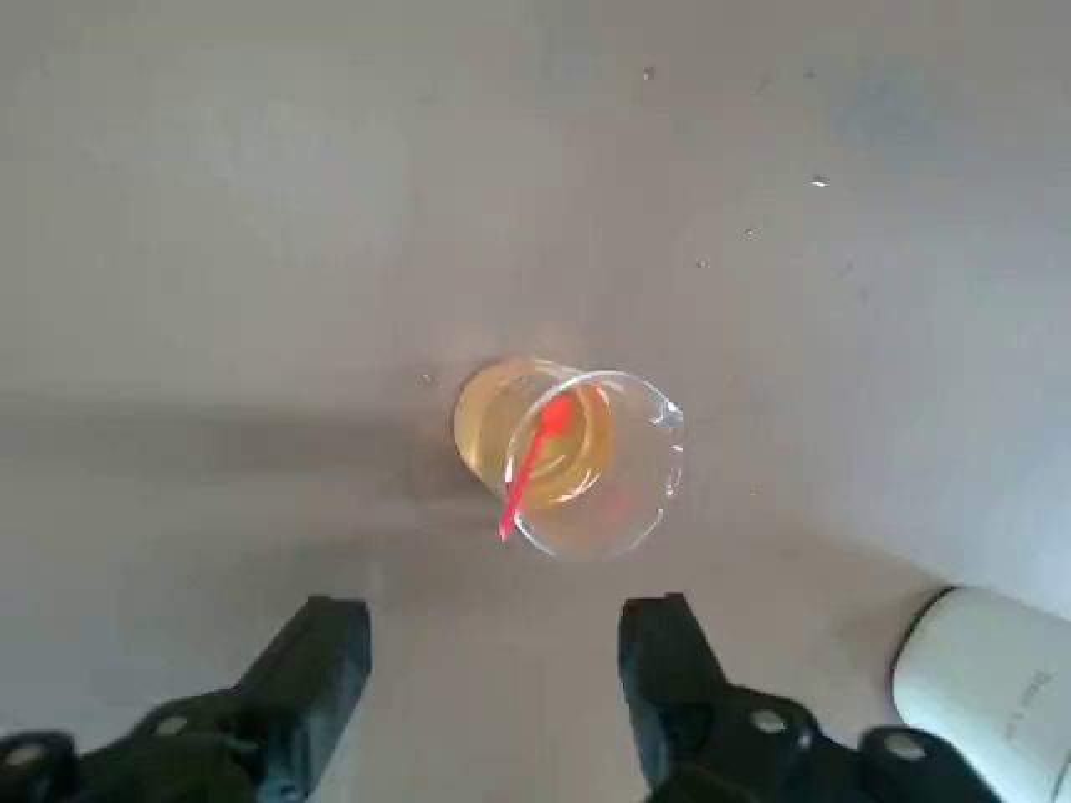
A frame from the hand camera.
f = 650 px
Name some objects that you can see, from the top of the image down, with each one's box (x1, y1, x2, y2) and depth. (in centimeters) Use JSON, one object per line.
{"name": "clear glass cup", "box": [454, 358, 683, 559], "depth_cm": 30.8}
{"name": "red plastic spoon", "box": [499, 395, 572, 542], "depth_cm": 32.5}
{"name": "white cylindrical container", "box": [892, 589, 1071, 803], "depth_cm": 42.3}

